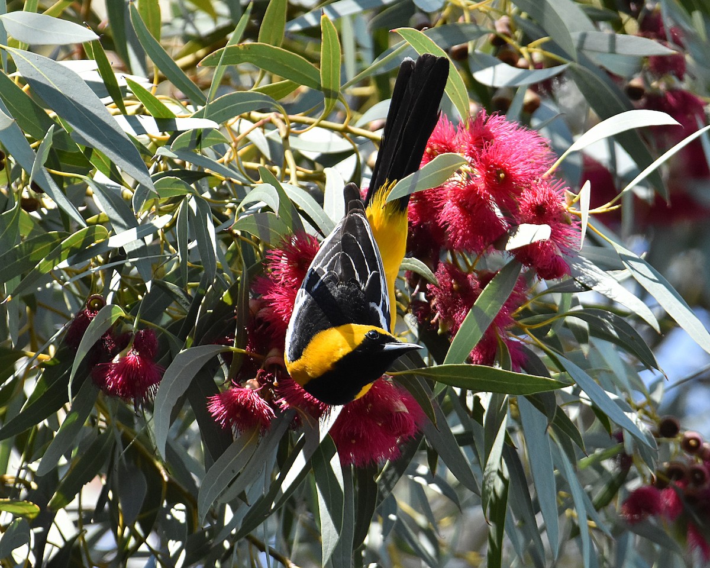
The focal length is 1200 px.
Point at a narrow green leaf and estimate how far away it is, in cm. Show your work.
Location: (487, 378)
Opposite edges: (393, 373), (568, 386)
Span in the image = √((568 - 393)² + (386 - 373)²) = 175 px
True span ≈ 7.9 cm
Depth = focal length × true span / span in the image = 1200 × 7.9 / 175 = 54.2 cm
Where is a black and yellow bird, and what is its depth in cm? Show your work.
Location: (364, 256)
Opposite edges: (319, 398), (429, 54)
Span in the image = √((429 - 319)² + (398 - 54)²) = 361 px
True span ≈ 18.3 cm
Depth = focal length × true span / span in the image = 1200 × 18.3 / 361 = 60.8 cm
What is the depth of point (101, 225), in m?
0.59
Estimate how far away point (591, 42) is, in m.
0.73
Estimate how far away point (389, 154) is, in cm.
65.4
